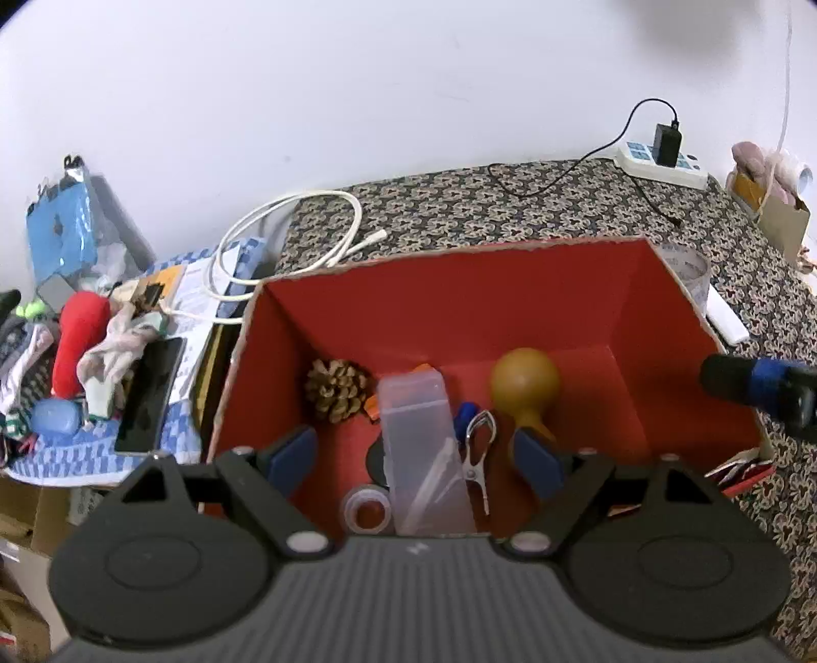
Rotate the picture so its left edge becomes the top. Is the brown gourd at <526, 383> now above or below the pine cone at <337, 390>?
Below.

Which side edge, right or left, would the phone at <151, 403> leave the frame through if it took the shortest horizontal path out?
Left.

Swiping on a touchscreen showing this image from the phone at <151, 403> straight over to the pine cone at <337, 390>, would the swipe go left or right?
Right.

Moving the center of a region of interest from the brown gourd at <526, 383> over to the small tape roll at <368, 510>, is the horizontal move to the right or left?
Left.

